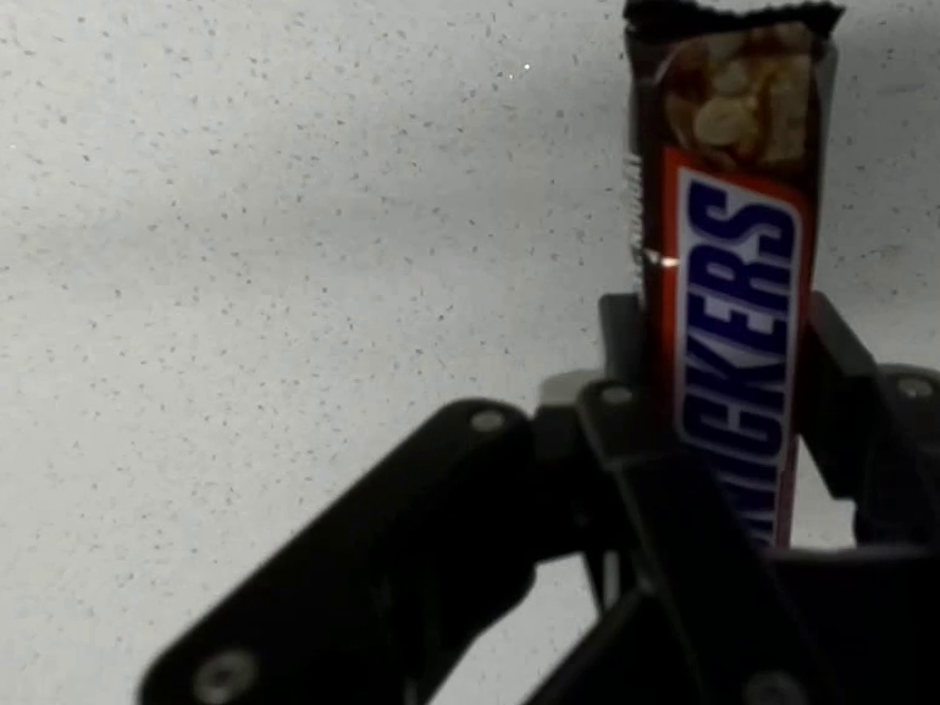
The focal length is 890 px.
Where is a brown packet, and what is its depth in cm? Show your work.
Position in the image: (731, 68)
Edges: (632, 256), (811, 273)
Span in the image = √((811 - 632)² + (273 - 256)²) = 180 px
True span ≈ 2.8 cm
Distance from the camera = focal length · true span / span in the image = 890 · 2.8 / 180 = 13.8 cm
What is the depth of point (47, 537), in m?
0.44
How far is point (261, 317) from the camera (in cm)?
38.9
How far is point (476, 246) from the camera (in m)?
0.38
